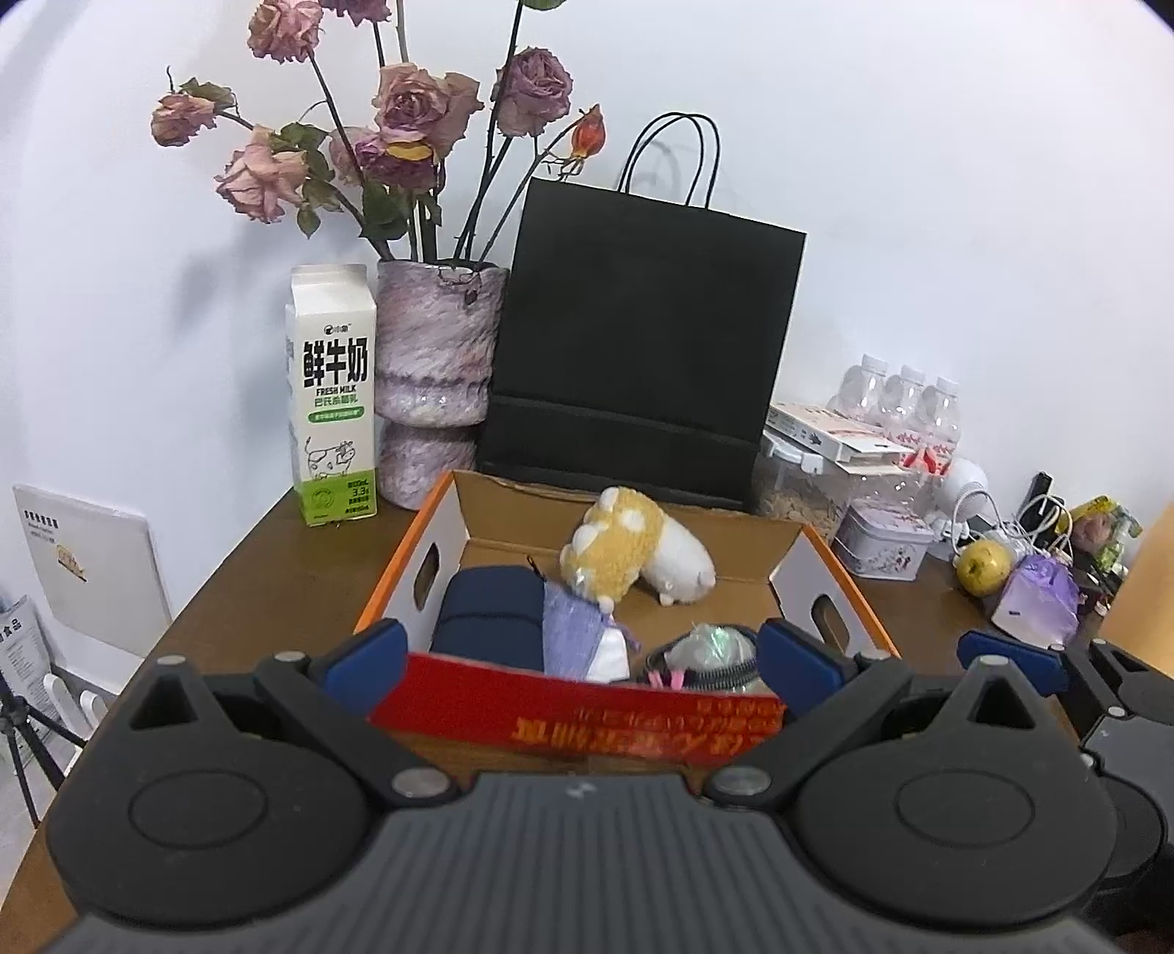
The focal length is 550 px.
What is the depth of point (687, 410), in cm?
49.1
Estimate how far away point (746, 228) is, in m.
0.42
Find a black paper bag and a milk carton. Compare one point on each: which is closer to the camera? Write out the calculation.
Black paper bag: pixel (639, 353), depth ≈ 47.4 cm
Milk carton: pixel (331, 397), depth ≈ 43.0 cm
Depths: 43.0 < 47.4
Answer: milk carton
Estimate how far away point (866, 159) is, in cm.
48.1
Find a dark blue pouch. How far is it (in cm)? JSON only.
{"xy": [489, 617], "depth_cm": 34.4}
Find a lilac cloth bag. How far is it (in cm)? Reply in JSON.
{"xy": [573, 632], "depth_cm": 37.4}
